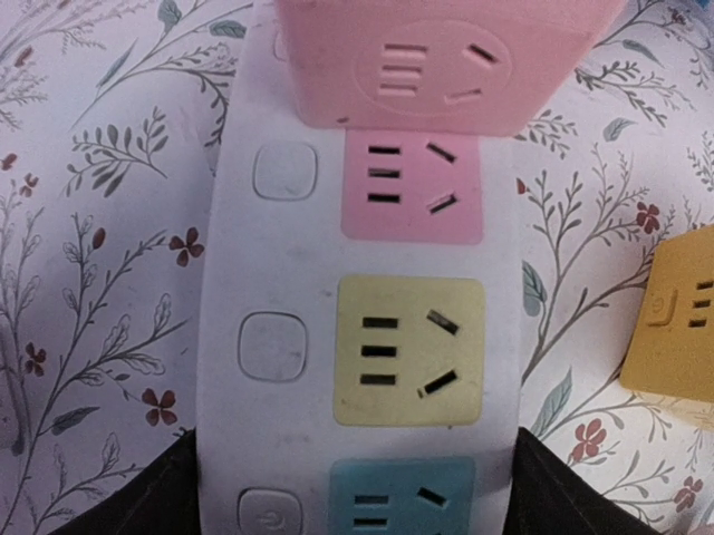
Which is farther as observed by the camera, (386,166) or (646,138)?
(646,138)

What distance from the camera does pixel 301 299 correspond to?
82 mm

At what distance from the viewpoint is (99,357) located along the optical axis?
11.1cm

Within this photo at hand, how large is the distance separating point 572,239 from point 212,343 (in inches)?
4.62

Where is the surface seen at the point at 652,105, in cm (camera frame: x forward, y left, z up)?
(12.9, -13.8, 7.3)

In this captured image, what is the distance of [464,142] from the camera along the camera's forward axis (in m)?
0.09

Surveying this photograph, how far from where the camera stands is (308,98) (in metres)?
0.08

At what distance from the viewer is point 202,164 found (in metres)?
0.12

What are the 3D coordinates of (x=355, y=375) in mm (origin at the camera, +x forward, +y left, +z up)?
(79, 0, -24)

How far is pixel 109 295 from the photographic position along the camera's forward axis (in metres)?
0.12

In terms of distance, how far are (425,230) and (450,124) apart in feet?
0.09

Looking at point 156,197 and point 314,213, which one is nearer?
point 314,213

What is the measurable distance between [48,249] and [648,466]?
0.824 ft

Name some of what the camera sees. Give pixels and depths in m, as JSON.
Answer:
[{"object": "cube", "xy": [446, 61], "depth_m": 0.062}, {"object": "white power strip", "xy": [279, 256], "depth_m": 0.083}]

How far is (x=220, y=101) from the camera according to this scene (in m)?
0.13

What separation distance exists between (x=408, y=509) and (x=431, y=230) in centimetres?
6.5

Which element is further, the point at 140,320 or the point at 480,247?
the point at 140,320

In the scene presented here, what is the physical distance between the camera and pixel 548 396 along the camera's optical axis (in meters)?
0.11
